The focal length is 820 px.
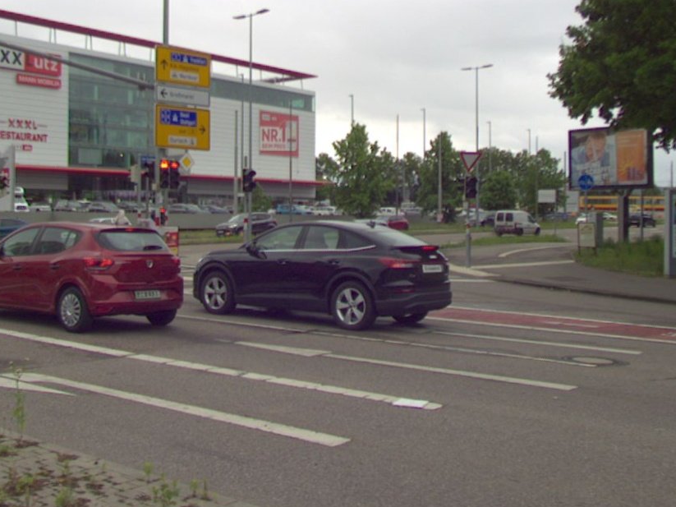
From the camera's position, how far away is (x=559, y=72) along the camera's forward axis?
26165 millimetres

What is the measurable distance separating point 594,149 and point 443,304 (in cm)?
2870

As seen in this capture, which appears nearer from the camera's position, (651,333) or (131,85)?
(651,333)

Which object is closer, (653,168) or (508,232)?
(653,168)

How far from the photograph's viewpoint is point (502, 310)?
16065 millimetres

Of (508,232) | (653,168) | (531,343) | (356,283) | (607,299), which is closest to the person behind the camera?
(531,343)

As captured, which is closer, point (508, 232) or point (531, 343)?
point (531, 343)

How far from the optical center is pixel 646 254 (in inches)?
1272

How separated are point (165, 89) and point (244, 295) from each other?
11.2 metres

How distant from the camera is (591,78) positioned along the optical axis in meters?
25.2

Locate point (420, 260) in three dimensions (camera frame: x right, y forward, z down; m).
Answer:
(1.18, 12.09, 0.09)

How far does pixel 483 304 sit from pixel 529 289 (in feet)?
17.2

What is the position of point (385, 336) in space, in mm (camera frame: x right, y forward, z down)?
(640, 11608, 1116)

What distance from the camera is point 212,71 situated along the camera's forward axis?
23.8m

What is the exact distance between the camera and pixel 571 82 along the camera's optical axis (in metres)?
26.2

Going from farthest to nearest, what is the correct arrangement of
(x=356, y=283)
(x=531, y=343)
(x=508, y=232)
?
(x=508, y=232), (x=356, y=283), (x=531, y=343)

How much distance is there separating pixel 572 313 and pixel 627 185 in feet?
79.0

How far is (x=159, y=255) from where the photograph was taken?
11.3m

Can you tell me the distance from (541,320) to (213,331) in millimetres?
5833

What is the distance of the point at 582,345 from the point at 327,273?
3.65m

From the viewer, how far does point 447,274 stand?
42.1 ft

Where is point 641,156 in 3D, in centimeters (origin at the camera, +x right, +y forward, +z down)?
(1334, 3741, -422)

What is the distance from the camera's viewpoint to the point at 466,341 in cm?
1141
